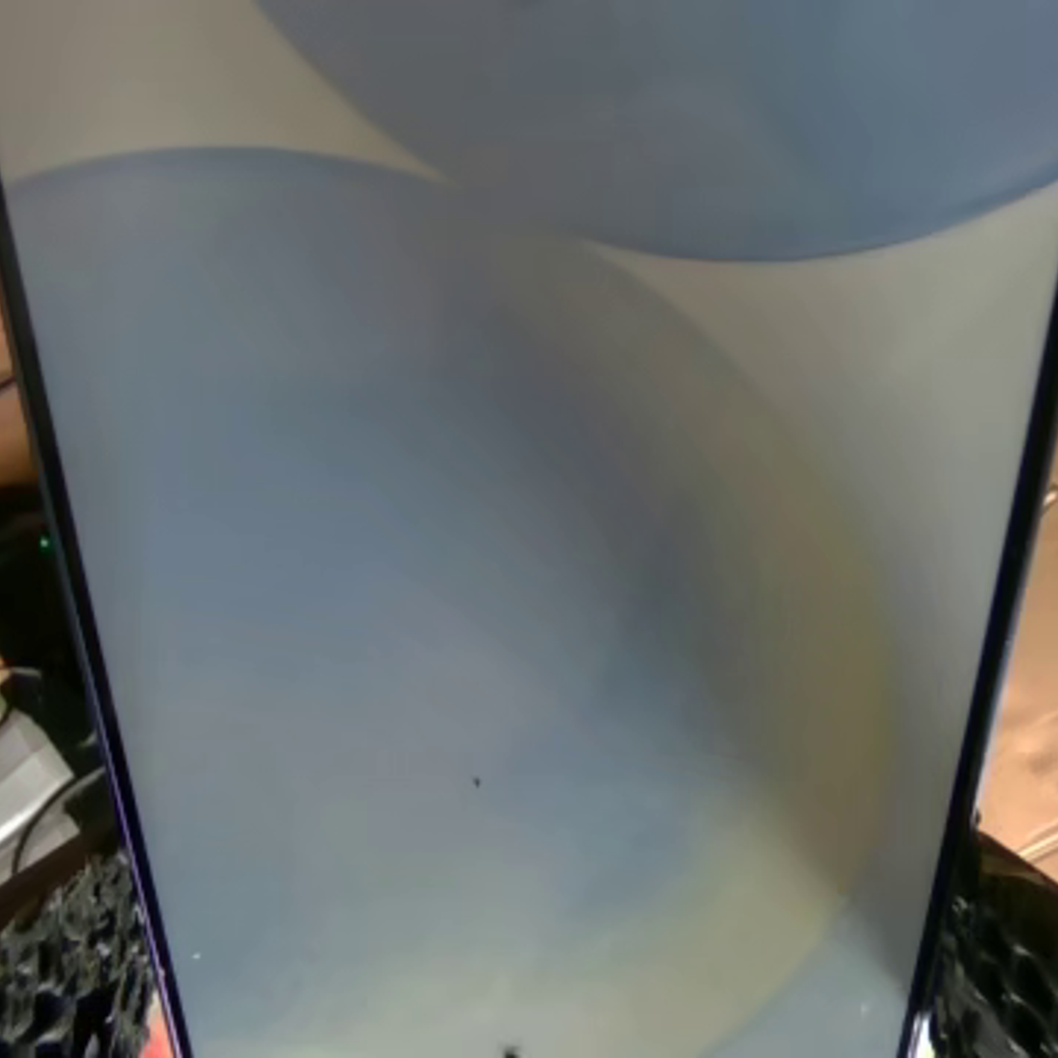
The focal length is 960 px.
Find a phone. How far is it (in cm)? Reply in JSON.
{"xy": [545, 304], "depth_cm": 6.5}
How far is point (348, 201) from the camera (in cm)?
6.4
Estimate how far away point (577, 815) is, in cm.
8.0
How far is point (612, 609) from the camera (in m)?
0.07
